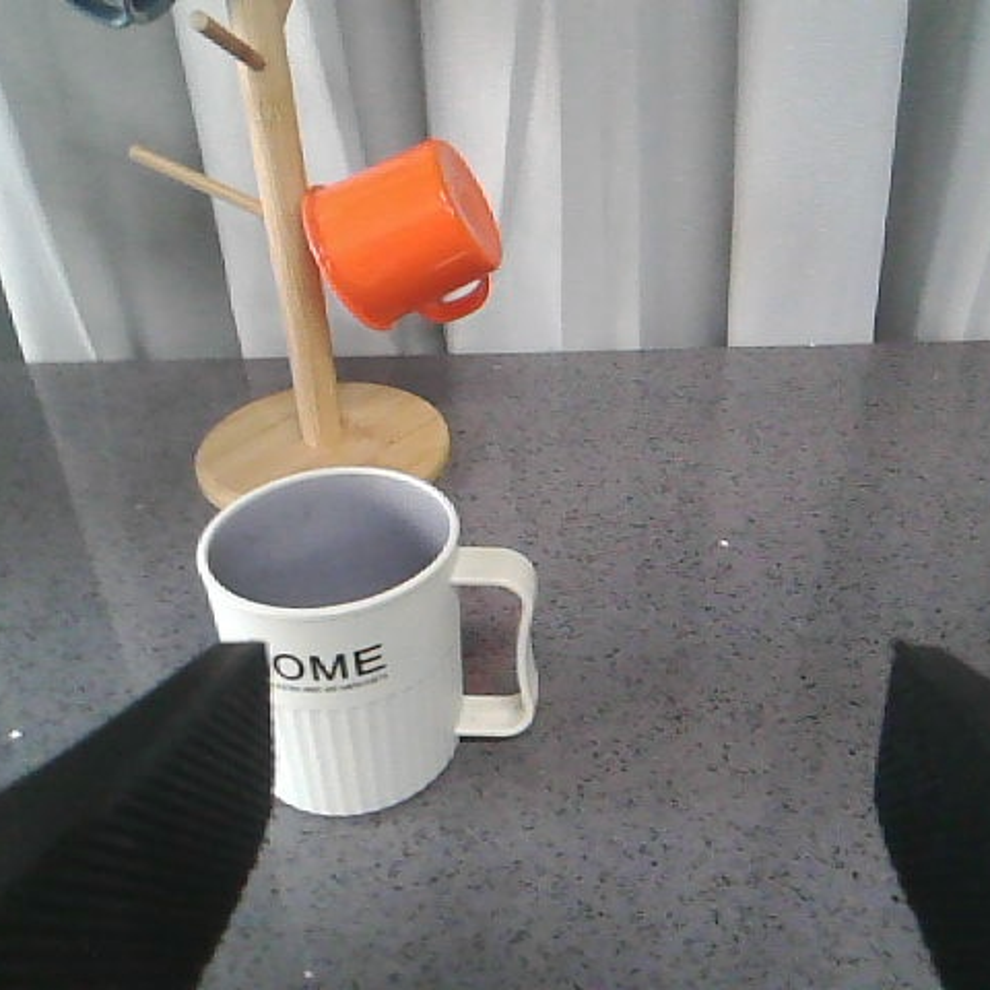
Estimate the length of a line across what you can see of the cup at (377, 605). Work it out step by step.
Real size: about 11.6 cm
Edges: (329, 469), (437, 774)
Size in the image = sqrt((437 - 329)^2 + (774 - 469)^2) = 324 px
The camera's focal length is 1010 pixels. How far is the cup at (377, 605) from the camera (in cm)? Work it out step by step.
Distance from the camera = focal length * real size / size in the image = 1010 * 11.6 / 324 = 36.2 cm
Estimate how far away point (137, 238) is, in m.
0.643
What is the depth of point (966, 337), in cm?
66.9
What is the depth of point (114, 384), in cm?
62.5
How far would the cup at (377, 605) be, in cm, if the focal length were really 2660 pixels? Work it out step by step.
Distance from the camera = focal length * real size / size in the image = 2660 * 11.6 / 324 = 95.2 cm
